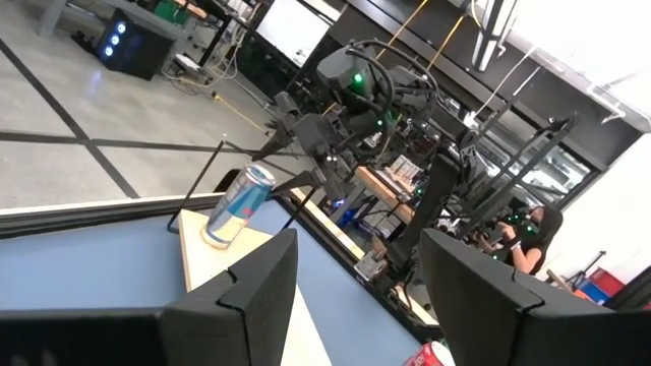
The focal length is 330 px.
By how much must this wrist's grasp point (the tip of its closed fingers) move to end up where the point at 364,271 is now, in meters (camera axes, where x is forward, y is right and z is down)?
(0.711, 0.081, 0.192)

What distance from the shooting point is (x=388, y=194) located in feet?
5.912

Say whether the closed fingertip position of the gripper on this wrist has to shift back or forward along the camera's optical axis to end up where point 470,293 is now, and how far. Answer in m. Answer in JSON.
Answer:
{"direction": "back", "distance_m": 0.035}

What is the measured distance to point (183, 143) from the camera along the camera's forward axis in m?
2.469

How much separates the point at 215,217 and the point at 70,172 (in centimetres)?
150.1

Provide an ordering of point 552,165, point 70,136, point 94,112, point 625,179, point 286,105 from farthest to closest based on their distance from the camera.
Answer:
1. point 552,165
2. point 625,179
3. point 94,112
4. point 70,136
5. point 286,105

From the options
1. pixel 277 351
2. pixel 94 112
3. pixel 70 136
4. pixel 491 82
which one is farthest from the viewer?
pixel 491 82

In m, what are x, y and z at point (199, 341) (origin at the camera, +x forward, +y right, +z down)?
(0.043, -0.017, 0.020)

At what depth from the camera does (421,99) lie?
0.475 metres

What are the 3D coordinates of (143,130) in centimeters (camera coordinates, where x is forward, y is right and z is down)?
(225.6, -126.0, -38.4)

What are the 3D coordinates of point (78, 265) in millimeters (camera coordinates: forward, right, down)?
(375, -285, 91)

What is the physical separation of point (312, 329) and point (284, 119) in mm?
317

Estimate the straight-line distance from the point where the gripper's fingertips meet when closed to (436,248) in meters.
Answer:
0.027

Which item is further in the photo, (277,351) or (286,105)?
(286,105)

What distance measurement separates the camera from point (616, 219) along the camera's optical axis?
2.327 m

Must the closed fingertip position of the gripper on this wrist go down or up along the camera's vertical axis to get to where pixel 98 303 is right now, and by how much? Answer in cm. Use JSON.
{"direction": "down", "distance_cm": 10.7}

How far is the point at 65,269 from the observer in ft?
1.189

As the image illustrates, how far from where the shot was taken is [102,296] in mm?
364

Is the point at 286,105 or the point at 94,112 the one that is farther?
the point at 94,112

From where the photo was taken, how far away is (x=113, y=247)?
1.400ft

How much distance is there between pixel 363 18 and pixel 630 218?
2.855m

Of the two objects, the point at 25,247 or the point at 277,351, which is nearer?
the point at 277,351

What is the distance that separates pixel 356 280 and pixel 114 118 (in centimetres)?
209.6

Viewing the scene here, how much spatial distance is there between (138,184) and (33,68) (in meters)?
1.118

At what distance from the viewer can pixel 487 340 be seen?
69 mm

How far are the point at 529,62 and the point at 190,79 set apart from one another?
3326 millimetres

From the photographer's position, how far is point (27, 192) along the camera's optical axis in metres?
1.320
